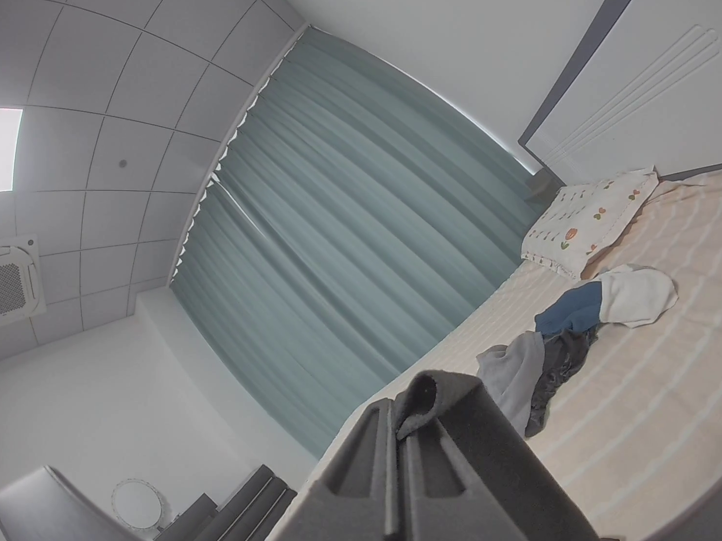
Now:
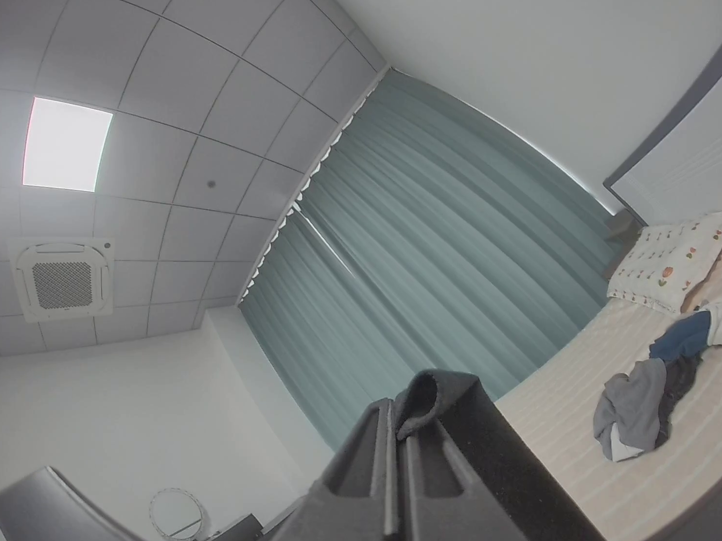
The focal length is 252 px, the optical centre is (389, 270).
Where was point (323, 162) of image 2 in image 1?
[239, 129]
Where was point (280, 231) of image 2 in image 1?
[202, 204]
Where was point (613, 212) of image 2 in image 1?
[532, 172]
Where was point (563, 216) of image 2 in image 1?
[480, 177]
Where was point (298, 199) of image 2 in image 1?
[216, 169]
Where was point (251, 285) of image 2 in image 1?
[179, 263]
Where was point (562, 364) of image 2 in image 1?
[471, 328]
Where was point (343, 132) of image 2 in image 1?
[259, 96]
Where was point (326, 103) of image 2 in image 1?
[239, 67]
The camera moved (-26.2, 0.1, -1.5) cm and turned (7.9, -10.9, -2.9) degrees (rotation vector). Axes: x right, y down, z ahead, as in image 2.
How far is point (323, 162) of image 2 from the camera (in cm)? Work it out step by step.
Match in image 1: (239, 129)
Lens distortion: too large to triangulate
Depth by eye ≈ 236.2 cm
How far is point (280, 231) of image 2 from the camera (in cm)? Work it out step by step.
Match in image 1: (202, 204)
Lens distortion: too large to triangulate
Depth by eye ≈ 264.4 cm
